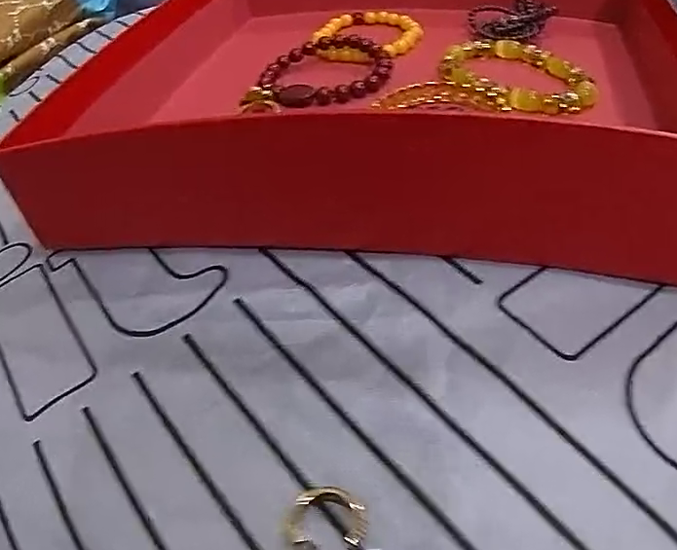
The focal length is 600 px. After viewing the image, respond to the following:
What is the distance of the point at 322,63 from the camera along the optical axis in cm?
30.4

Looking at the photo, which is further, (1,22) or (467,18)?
(1,22)

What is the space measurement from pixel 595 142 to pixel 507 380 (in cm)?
6.5

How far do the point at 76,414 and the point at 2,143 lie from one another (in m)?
0.11

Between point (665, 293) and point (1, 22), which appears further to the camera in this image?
point (1, 22)

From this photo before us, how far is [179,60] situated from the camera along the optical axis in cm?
30.9

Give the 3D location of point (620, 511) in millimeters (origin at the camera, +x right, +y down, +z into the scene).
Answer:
(64, 51, 118)

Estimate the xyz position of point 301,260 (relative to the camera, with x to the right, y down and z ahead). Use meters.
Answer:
(-0.012, -0.005, 0.192)

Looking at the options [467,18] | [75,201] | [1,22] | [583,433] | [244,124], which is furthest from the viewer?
[1,22]

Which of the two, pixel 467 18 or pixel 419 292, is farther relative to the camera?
pixel 467 18

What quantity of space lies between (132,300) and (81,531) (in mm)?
81

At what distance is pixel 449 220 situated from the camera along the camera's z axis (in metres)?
0.17

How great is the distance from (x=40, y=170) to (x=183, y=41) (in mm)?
153

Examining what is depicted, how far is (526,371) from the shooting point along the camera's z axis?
14.9 cm

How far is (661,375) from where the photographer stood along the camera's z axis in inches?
5.60

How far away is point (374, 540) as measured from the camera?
12.3cm

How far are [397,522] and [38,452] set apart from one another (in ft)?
0.35

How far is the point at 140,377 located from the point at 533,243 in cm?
12.0

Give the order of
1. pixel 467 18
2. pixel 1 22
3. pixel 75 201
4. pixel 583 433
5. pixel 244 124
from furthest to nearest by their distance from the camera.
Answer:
1. pixel 1 22
2. pixel 467 18
3. pixel 75 201
4. pixel 244 124
5. pixel 583 433

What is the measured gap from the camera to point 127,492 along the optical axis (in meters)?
0.14

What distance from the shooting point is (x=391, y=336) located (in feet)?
0.54

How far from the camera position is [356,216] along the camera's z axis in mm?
178

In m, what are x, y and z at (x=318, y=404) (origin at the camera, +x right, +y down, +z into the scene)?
(-0.005, 0.033, 0.152)
